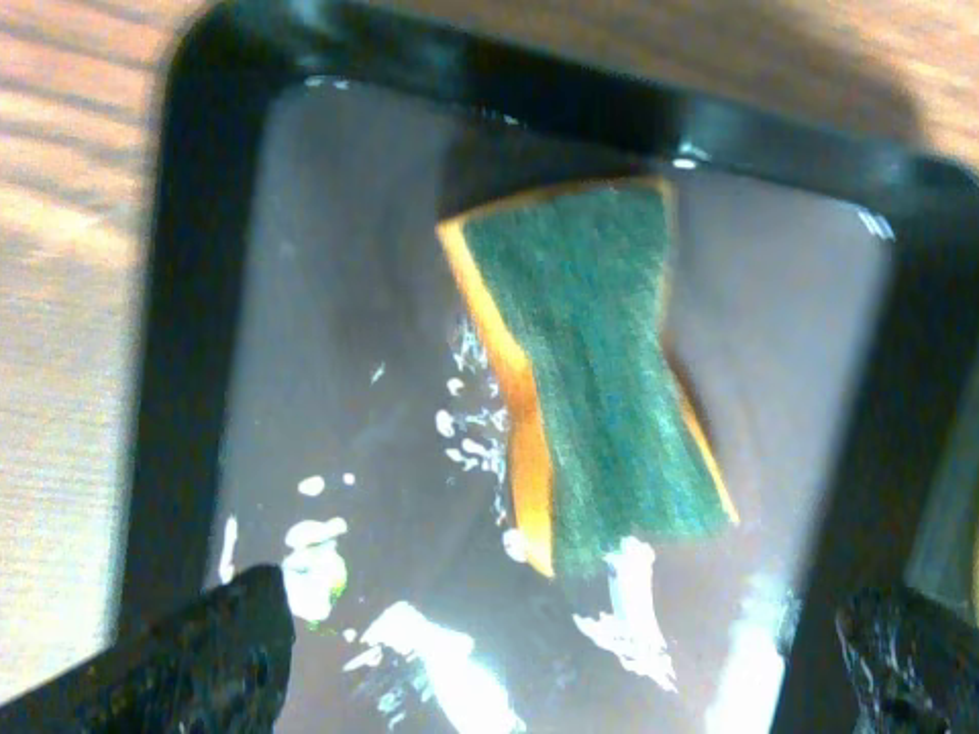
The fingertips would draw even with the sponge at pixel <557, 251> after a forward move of 0.076 metres.
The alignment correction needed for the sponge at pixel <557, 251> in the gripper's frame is 0.002 metres to the left and 0.030 metres up.
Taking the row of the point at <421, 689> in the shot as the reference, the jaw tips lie above it.
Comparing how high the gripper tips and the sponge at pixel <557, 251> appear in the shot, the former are lower.
